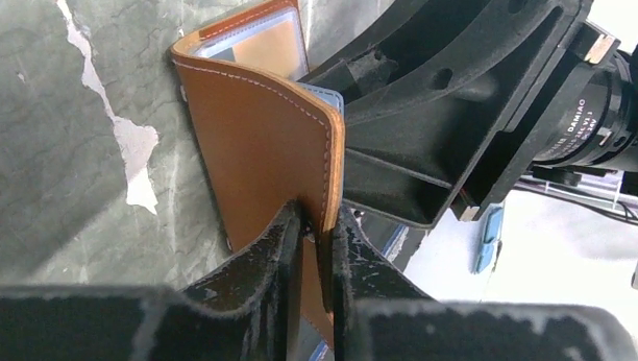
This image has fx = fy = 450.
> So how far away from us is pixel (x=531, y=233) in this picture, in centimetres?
96.5 centimetres
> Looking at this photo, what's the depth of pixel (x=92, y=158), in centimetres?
14.6 centimetres
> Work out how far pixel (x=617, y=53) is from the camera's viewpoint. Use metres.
0.178 metres
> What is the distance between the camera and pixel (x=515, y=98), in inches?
5.7 inches
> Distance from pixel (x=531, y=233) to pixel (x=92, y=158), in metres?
0.987 metres
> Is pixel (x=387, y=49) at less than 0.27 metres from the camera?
yes
